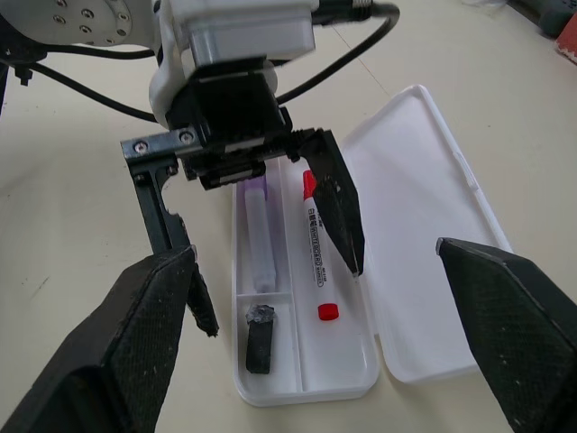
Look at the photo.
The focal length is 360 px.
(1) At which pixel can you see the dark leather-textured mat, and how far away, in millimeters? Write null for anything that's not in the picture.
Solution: null
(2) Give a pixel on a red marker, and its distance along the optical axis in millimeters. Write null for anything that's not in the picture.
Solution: (314, 244), 267 mm
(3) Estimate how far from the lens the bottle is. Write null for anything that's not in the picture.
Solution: null
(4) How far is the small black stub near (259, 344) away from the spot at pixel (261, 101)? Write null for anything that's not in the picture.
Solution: About 141 mm
